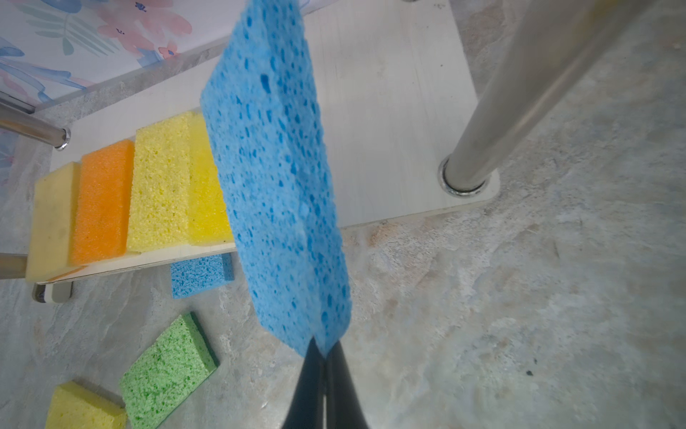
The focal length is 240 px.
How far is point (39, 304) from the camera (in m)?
0.386
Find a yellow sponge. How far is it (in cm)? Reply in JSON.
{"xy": [55, 195], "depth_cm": 27.4}
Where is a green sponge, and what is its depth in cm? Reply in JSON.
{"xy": [174, 365], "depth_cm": 26.1}
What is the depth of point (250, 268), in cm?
11.8
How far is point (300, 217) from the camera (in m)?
0.072
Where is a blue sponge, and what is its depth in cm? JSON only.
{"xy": [201, 274], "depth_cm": 27.7}
